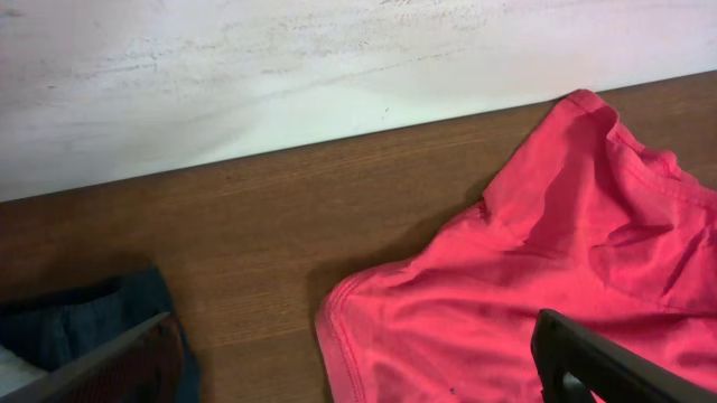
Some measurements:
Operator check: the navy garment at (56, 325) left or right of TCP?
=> Left.
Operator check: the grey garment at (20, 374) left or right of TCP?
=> Left.
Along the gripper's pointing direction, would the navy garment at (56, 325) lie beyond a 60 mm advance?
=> Yes.
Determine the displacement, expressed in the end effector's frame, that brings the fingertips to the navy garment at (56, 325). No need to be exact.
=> 19 cm to the left / 10 cm down / 10 cm forward.
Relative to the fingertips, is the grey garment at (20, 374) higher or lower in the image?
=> Lower.
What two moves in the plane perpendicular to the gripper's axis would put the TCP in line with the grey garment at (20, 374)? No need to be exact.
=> 19 cm to the left / 11 cm down.
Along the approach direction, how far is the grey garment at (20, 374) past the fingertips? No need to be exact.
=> About 7 cm.
